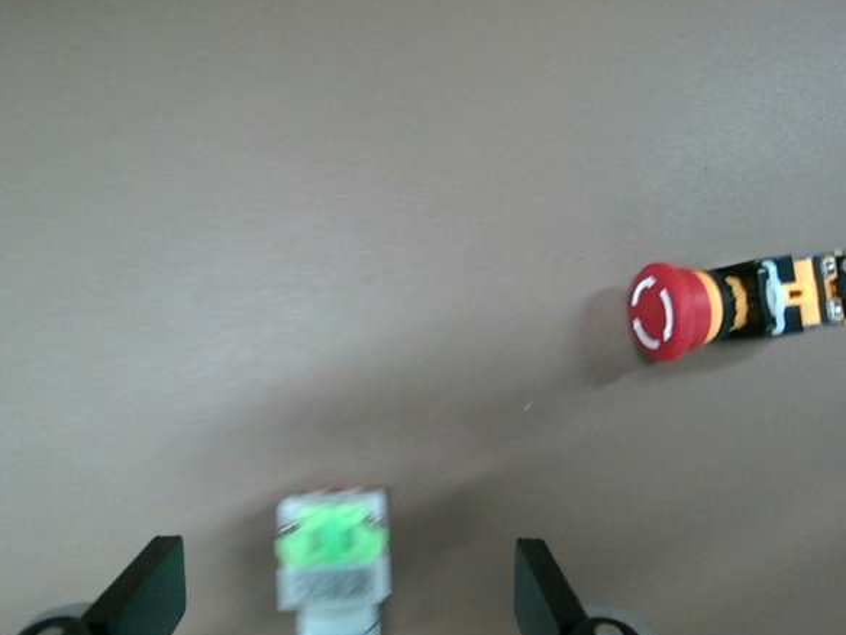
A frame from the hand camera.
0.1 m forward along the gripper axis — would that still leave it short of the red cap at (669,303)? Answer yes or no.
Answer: No
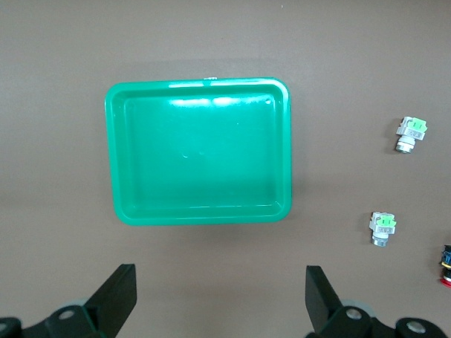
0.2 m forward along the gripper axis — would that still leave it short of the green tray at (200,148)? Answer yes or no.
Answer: Yes
